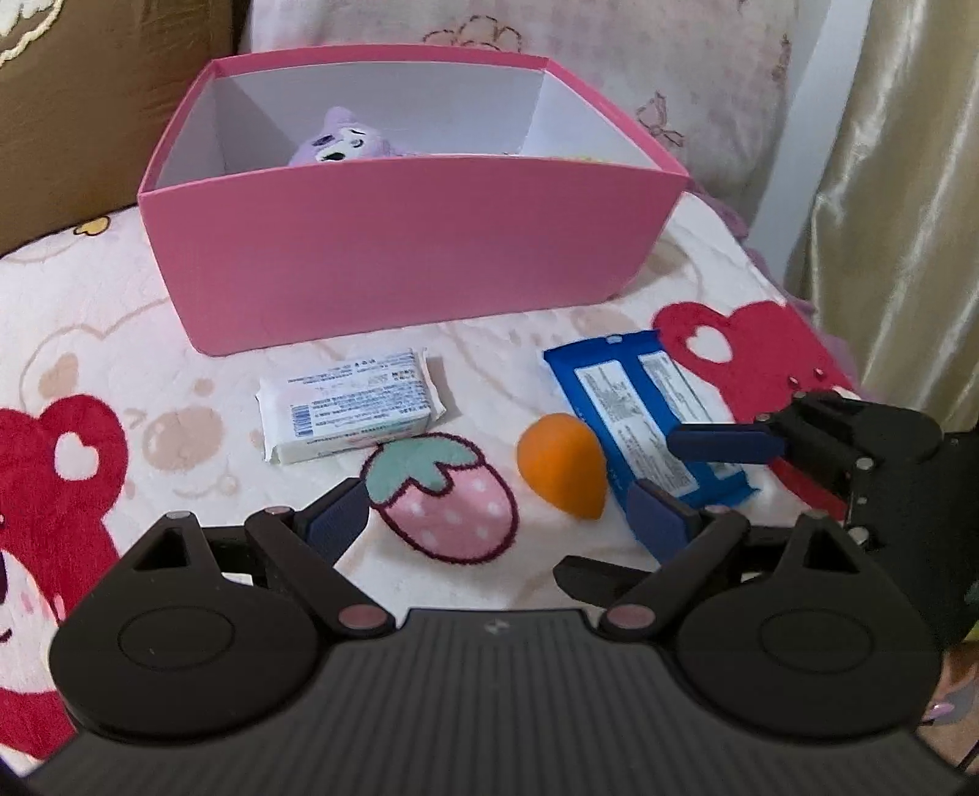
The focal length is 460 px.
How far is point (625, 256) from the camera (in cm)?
27.3
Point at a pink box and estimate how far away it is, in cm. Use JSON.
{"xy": [404, 245], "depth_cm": 20.9}
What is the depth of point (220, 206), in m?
0.152
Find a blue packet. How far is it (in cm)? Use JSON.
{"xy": [649, 417], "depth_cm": 24.1}
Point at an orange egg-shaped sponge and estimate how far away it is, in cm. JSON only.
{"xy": [560, 466], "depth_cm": 20.0}
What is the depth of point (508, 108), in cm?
36.1
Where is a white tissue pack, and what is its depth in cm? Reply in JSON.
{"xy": [352, 405], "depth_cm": 20.4}
